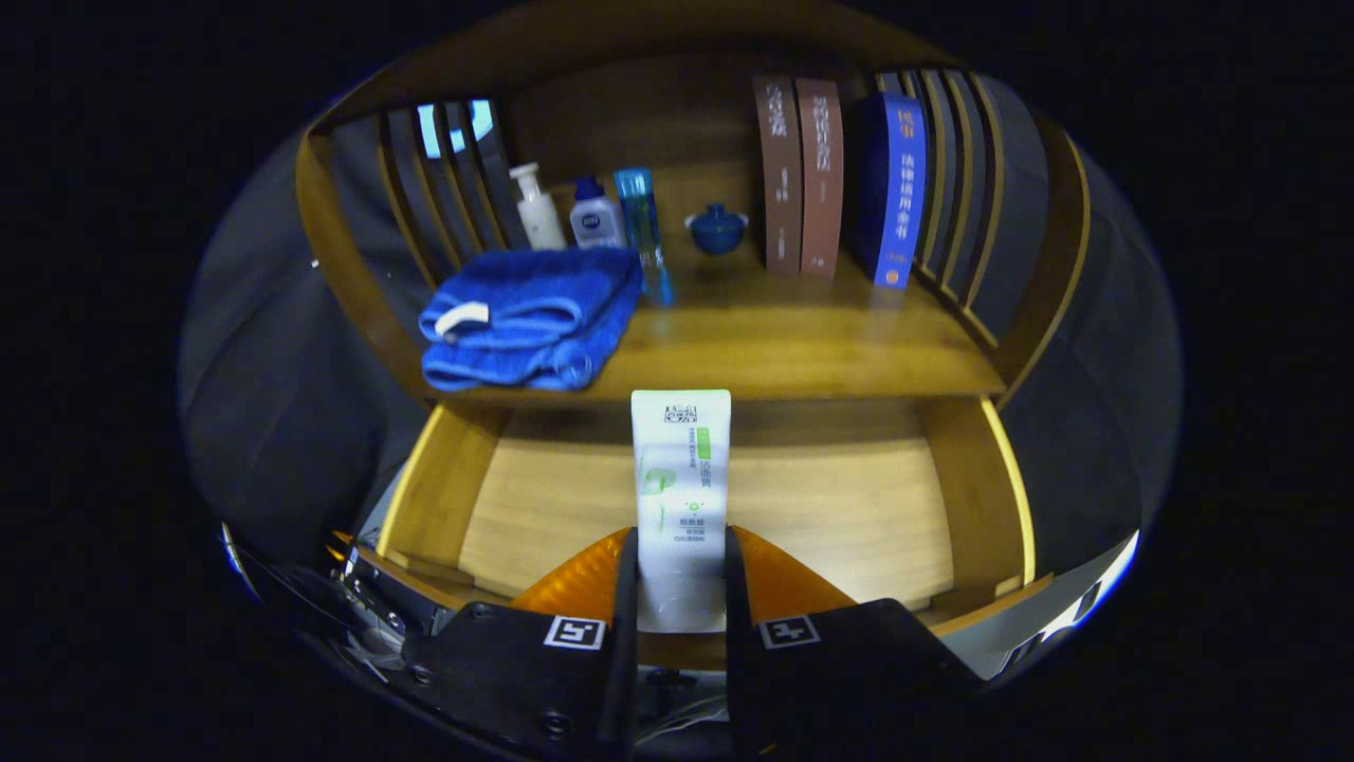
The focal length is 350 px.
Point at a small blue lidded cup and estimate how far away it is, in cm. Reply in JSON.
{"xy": [717, 228], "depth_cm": 34.2}
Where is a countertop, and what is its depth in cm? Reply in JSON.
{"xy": [783, 360], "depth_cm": 24.9}
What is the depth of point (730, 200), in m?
0.41
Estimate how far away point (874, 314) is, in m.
0.28
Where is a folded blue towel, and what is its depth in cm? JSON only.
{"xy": [529, 318], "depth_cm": 24.1}
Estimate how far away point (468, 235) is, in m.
0.31
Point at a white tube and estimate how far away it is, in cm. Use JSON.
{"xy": [680, 497], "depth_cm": 13.0}
